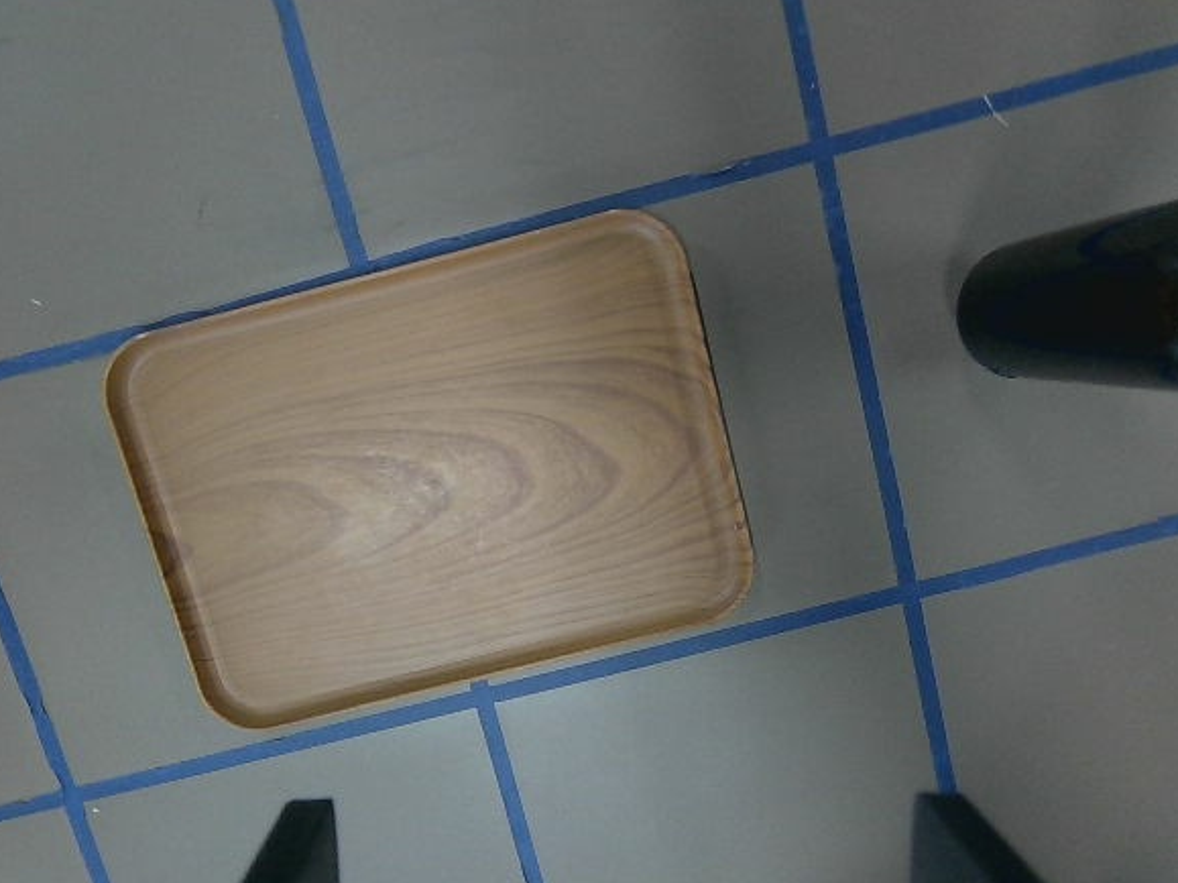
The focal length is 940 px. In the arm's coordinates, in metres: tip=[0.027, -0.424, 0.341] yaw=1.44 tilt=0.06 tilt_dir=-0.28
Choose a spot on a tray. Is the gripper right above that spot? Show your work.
Tray: pixel (446, 468)
Where the gripper would land: (574, 482)
Gap right in the image ~ -0.068 m
Gap up in the image ~ 0.007 m
Image right, in the arm's axes = (cos(yaw), sin(yaw)) = (cos(1.44), sin(1.44)) = (0.130, 0.991)
Image up, in the arm's axes = (-sin(yaw), cos(yaw)) = (-0.991, 0.130)
Move = gap right * image right + gap up * image up = -0.068 * (0.130, 0.991) + 0.007 * (-0.991, 0.130) = (-0.016, -0.066) m
New position = tip + move = (0.027, -0.424) + (-0.016, -0.066) = (0.011, -0.490) m
Distance to move = sqrt((-0.016)**2 + (-0.066)**2) = 0.068 m
Lined up (within 0.02 m)? 0.068 >= 0.02, so no
